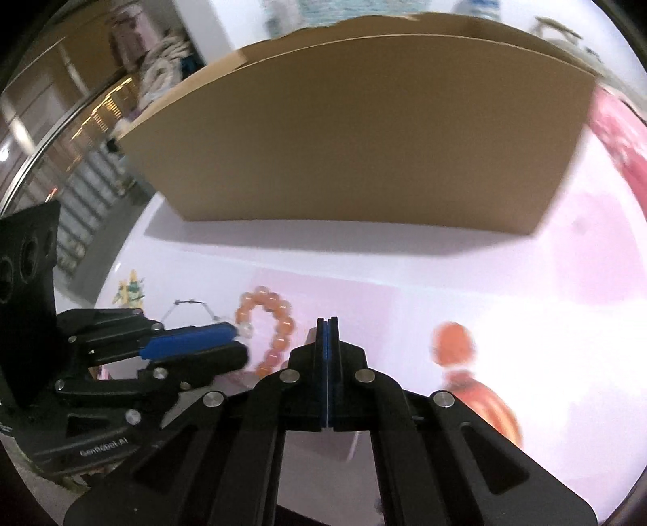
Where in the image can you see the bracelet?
(275,323)

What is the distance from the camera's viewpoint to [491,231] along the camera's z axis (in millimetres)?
127

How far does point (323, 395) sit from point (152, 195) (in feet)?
5.171

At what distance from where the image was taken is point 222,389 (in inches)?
4.78

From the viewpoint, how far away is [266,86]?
0.260 ft

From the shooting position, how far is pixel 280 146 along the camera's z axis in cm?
11.0

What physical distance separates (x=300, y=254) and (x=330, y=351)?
7.9 cm

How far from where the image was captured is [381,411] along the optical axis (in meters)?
0.060

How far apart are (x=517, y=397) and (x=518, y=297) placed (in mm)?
53

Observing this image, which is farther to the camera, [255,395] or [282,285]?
[282,285]

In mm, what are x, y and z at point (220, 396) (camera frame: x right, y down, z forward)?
(-34, 40, 63)

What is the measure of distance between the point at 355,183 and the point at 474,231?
0.077m

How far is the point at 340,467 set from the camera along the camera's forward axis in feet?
0.289

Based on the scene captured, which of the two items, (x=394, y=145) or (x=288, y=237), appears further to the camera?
(x=288, y=237)

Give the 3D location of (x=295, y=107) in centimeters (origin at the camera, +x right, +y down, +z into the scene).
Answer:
(-1.5, -6.6, 8.8)

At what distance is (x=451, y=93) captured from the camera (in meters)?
0.066

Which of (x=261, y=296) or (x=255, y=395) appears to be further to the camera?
(x=261, y=296)

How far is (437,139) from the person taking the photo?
8.7 centimetres
